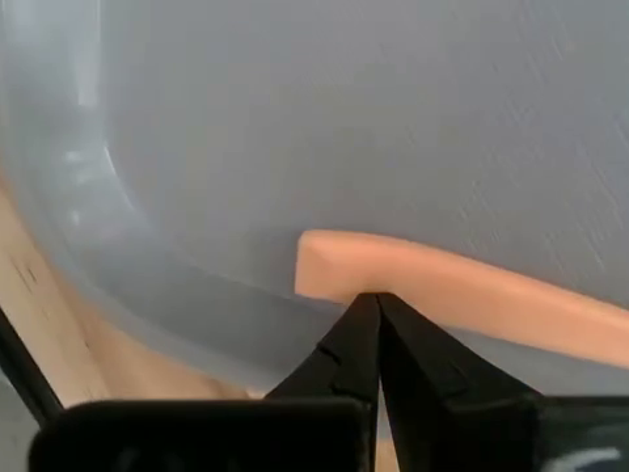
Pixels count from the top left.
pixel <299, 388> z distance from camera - 6 cm
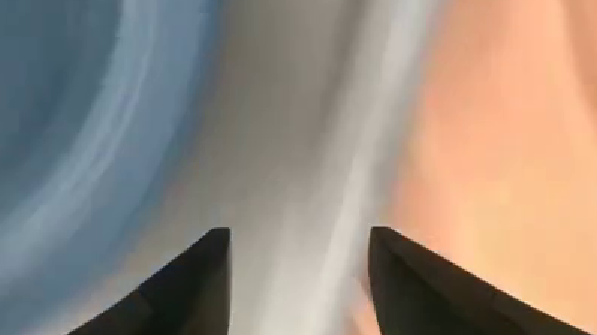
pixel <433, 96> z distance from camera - 16 cm
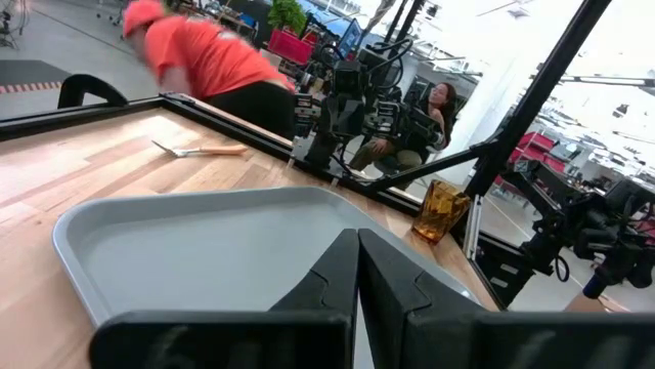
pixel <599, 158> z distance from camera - 470 cm
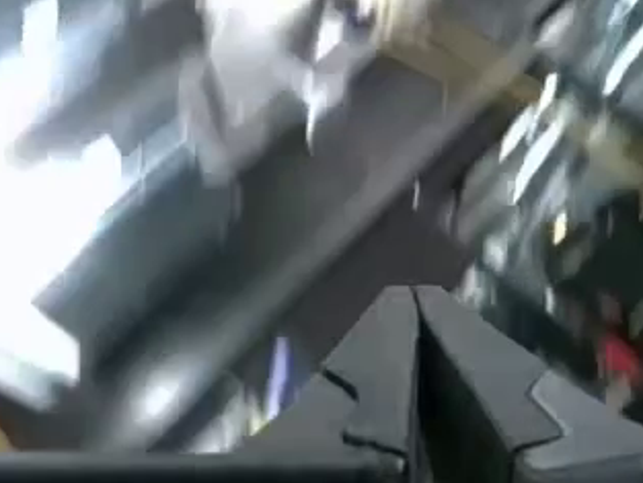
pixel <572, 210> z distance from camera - 356 cm
